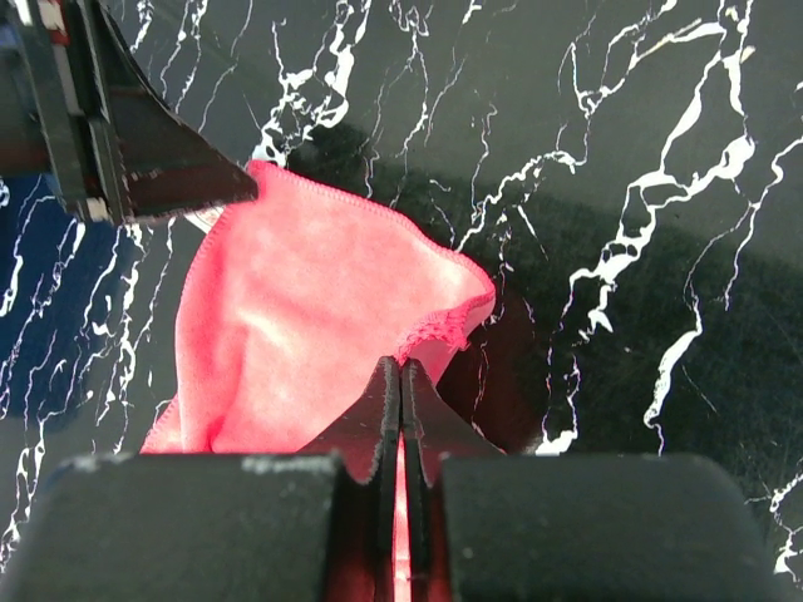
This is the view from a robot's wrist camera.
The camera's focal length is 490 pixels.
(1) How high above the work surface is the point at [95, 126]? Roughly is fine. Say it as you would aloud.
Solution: Eleven centimetres.
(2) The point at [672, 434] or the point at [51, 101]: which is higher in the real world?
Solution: The point at [51, 101].
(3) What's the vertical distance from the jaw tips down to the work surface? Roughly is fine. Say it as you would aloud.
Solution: Twelve centimetres.
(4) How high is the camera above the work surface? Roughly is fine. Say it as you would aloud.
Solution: Twenty-six centimetres.
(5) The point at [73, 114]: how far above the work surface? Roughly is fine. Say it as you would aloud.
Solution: Eleven centimetres.
